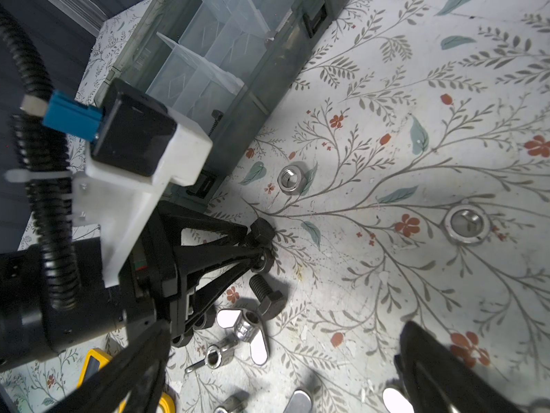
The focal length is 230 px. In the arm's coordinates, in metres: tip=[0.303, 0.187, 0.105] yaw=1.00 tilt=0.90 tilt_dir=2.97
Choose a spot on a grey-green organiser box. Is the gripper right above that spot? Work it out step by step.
Grey-green organiser box: pixel (220, 55)
Spot straight below the gripper: (339, 311)
Gap right in the image ≈ -0.094 m
Gap up in the image ≈ 0.237 m
Image right, in the arm's axes = (cos(yaw), sin(yaw)) = (cos(1.00), sin(1.00)) = (0.540, 0.841)
Image up, in the arm's axes = (-sin(yaw), cos(yaw)) = (-0.841, 0.540)
Move = gap right × image right + gap up × image up = -0.094 × (0.540, 0.841) + 0.237 × (-0.841, 0.540) = (-0.250, 0.049) m
New position = tip + move = (0.303, 0.187) + (-0.250, 0.049) = (0.053, 0.236) m
Length of the move = √((-0.250)² + 0.049²) = 0.255 m
Lined up (within 0.02 m)? 0.255 ≥ 0.02, so no
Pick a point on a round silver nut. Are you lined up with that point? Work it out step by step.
Round silver nut: pixel (292, 181)
Spot straight below the gripper: (339, 311)
Gap right in the image ≈ -0.035 m
Gap up in the image ≈ 0.106 m
Image right, in the arm's axes = (cos(yaw), sin(yaw)) = (cos(1.00), sin(1.00)) = (0.540, 0.841)
Image up, in the arm's axes = (-sin(yaw), cos(yaw)) = (-0.841, 0.540)
Move = gap right × image right + gap up × image up = -0.035 × (0.540, 0.841) + 0.106 × (-0.841, 0.540) = (-0.108, 0.028) m
New position = tip + move = (0.303, 0.187) + (-0.108, 0.028) = (0.195, 0.215) m
Length of the move = √((-0.108)² + 0.028²) = 0.112 m
Lined up (within 0.02 m)? 0.112 ≥ 0.02, so no
